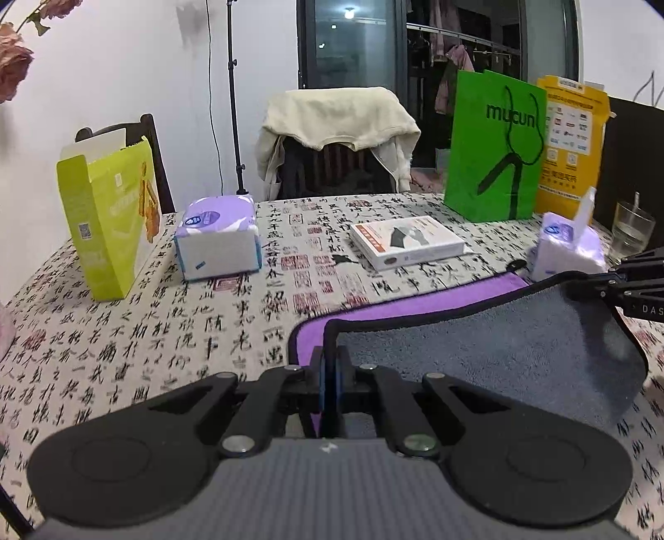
Q: How far from the camera would you say pixel (305, 143) is?
A: 1142 millimeters.
Q: In this picture, how far from the camera is pixel (250, 322)?
A: 293 millimeters.
Q: In the actual world, pixel (346, 33) is how far from pixel (515, 244)?
A: 1836 millimeters.
